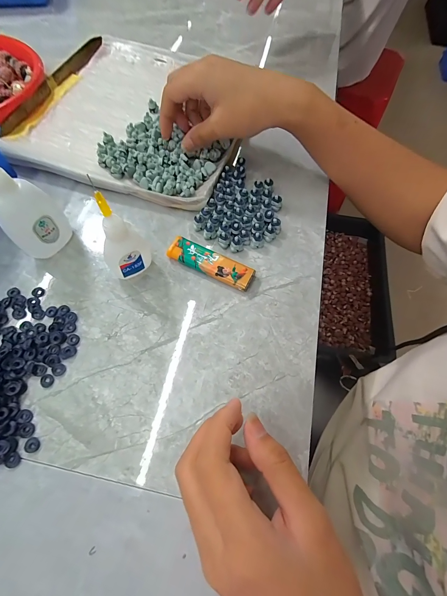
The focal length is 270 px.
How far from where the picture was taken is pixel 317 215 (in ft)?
0.911

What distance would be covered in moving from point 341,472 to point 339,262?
1028 millimetres

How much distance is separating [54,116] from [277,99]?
0.856ft

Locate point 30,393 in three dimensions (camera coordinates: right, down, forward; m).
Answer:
(-0.140, 0.070, 0.196)

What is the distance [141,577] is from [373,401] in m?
0.245

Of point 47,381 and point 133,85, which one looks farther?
point 133,85

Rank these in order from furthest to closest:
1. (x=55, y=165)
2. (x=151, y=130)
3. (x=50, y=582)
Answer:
1. (x=151, y=130)
2. (x=55, y=165)
3. (x=50, y=582)

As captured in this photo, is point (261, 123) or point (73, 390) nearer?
point (73, 390)

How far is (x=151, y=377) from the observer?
0.671 feet

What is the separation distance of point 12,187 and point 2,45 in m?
0.320

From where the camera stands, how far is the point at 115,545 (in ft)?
0.539

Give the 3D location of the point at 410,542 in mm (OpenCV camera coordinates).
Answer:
(144, 188, 207)

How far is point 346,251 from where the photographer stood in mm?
1186

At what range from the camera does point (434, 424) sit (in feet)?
0.762

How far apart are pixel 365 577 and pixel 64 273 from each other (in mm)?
370

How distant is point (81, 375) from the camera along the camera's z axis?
20.3cm

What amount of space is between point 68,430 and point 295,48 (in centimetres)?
55.9

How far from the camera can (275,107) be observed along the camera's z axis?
22.2 cm

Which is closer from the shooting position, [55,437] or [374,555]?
[55,437]

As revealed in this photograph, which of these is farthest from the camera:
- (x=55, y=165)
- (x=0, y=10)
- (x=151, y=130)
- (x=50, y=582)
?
(x=0, y=10)

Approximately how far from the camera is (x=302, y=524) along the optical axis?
0.428ft

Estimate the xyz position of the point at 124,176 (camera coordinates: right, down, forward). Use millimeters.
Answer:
(-103, -126, 279)

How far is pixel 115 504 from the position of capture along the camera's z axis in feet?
0.562
